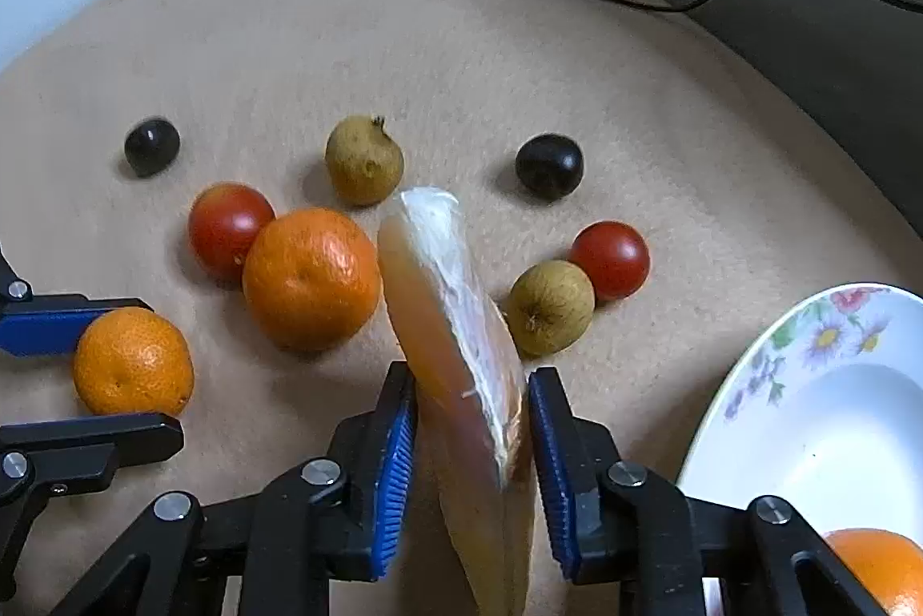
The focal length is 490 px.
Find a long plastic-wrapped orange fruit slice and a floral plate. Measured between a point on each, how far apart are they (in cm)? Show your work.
Long plastic-wrapped orange fruit slice: at (456, 327), depth ≈ 9.0 cm
Floral plate: at (824, 311), depth ≈ 12.4 cm
Gap in the image plane ≈ 11.3 cm
Depth gap = 12.4 - 9.0 = 3.4 cm
Distance = √(gap in the image plane² + depth gap²) = √(11.3² + 3.4²) = 11.8 cm
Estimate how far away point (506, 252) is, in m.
0.162
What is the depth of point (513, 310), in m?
0.141
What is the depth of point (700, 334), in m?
0.150
